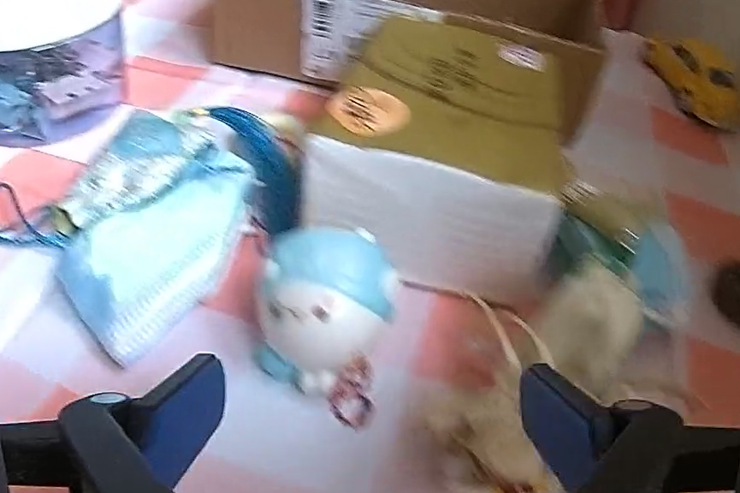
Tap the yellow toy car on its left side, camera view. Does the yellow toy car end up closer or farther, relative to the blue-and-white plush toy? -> farther
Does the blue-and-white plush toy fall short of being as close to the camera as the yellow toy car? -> no
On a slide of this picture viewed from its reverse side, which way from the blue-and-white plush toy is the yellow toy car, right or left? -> left
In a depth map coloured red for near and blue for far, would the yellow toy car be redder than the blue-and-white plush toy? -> no
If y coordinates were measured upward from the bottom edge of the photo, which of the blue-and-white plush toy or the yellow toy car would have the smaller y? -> the blue-and-white plush toy
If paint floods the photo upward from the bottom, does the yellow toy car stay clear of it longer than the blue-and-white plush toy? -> yes
